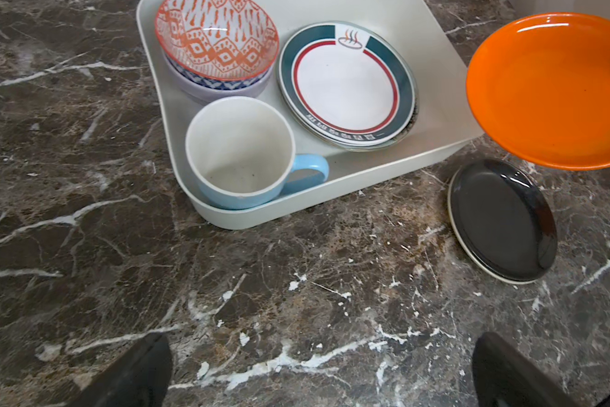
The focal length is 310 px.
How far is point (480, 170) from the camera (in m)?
0.421
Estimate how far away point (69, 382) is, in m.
0.241
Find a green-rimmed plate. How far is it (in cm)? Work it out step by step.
Pixel: (346, 82)
Edge pixels: (294, 34), (399, 134)
Span in the image = √((399 - 294)² + (134 - 34)²) = 145 px
Actual span ≈ 18.4 cm
Depth = focal length × actual span / span in the image = 310 × 18.4 / 145 = 39.3 cm
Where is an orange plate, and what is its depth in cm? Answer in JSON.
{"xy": [569, 114], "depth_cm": 27.3}
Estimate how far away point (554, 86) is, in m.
0.284
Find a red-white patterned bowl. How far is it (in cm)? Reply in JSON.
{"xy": [215, 30], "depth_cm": 35.1}
